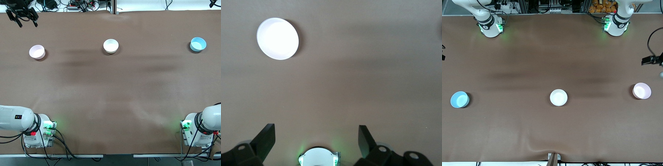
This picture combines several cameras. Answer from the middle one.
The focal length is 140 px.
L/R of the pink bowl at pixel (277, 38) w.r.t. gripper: left
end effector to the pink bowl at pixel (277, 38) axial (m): 0.293
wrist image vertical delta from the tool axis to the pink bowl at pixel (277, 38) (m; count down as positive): -0.165
